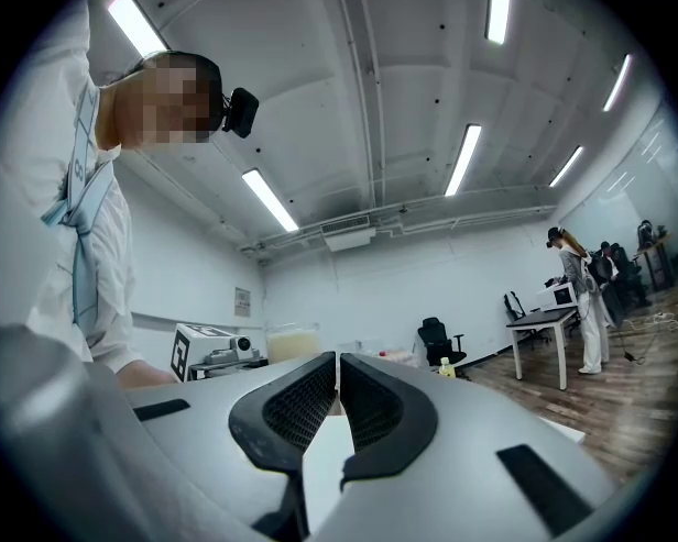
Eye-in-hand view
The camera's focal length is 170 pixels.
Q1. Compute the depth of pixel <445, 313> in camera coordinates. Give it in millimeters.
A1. 2797mm

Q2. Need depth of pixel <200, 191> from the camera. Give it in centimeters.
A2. 182.7cm

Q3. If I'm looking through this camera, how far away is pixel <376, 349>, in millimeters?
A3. 2256mm

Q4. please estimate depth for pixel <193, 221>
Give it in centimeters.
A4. 207.4cm

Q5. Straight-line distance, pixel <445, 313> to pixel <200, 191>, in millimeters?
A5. 4535mm

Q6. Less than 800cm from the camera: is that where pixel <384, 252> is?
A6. yes

